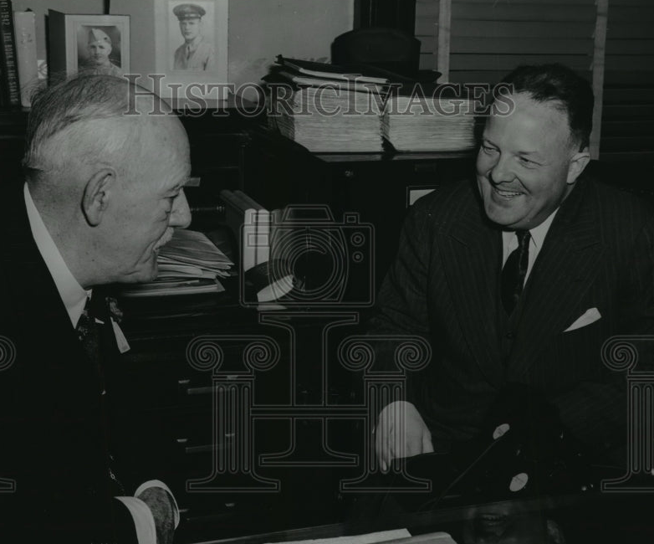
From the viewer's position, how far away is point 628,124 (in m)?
2.85

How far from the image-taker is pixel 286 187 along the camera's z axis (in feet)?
7.93

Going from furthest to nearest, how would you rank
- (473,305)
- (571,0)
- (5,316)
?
(571,0), (473,305), (5,316)

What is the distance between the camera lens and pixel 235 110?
100 inches

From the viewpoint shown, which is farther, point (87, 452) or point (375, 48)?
point (375, 48)

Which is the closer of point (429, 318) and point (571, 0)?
point (429, 318)

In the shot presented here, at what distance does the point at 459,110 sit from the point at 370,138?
0.89 ft

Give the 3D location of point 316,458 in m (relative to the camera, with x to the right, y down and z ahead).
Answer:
(-0.03, 0.57, 2.42)

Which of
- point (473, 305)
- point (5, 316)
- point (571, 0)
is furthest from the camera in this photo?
point (571, 0)

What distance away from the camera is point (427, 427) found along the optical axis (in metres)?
2.22

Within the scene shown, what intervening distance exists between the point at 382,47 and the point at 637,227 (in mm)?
914

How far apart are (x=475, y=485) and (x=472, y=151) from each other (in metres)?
1.07

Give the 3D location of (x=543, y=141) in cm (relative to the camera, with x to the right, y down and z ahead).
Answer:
(54, -33, 201)

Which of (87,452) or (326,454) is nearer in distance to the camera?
(87,452)

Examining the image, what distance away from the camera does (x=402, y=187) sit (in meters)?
2.25

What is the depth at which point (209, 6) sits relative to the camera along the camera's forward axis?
7.91 feet

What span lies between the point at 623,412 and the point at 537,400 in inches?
8.5

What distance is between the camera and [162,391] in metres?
2.28

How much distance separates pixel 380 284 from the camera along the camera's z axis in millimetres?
2293

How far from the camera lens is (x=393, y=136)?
7.48ft

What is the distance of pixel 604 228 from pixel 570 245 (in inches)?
4.0

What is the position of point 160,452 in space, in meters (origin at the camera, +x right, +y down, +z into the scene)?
(-0.49, 0.53, 2.31)

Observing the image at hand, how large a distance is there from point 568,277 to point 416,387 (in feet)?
1.69
